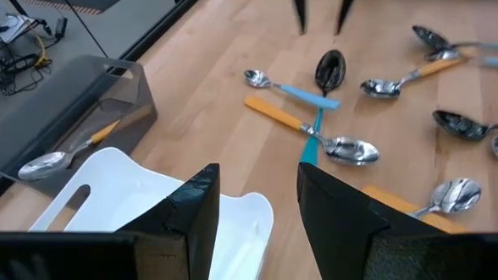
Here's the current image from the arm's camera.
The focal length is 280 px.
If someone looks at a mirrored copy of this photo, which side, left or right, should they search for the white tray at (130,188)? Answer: Right.
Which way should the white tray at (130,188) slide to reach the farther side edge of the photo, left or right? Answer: Right.
